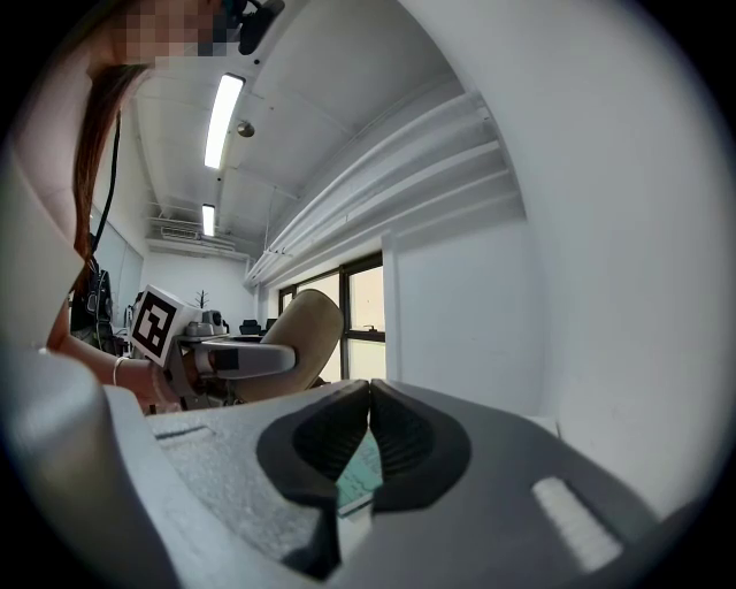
The camera's distance to the spot at [257, 190] comes out to 8.3 ft.
The direct distance between the spot at [345, 205] and the spot at [257, 190] works out to 8.2 ft.
In camera coordinates, the spot at [345, 205] has a depth of 4.3 ft.
The spot at [299, 182] sits 8.1 ft from the camera.
